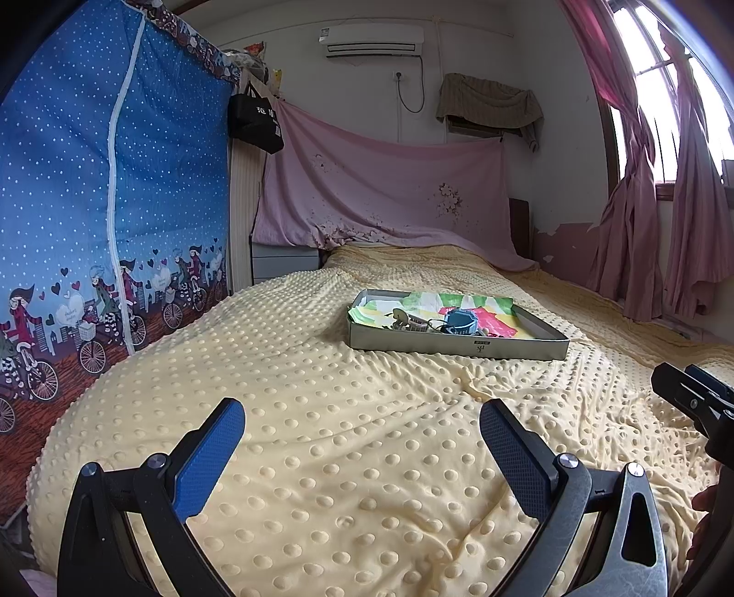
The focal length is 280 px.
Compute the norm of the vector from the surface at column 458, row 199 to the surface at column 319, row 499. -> Approx. 199.4 centimetres.
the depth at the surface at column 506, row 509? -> Approx. 14.4 centimetres.
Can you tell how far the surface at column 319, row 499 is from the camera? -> Approx. 17.1 centimetres.
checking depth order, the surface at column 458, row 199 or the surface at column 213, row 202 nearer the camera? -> The surface at column 213, row 202.
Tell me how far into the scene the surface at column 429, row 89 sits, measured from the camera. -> Approx. 156.4 centimetres.
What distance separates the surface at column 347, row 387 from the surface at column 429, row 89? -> Approx. 227.5 centimetres.
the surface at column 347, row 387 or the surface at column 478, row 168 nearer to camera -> The surface at column 347, row 387.
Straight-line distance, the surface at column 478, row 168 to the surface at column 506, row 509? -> Approx. 212.2 centimetres.
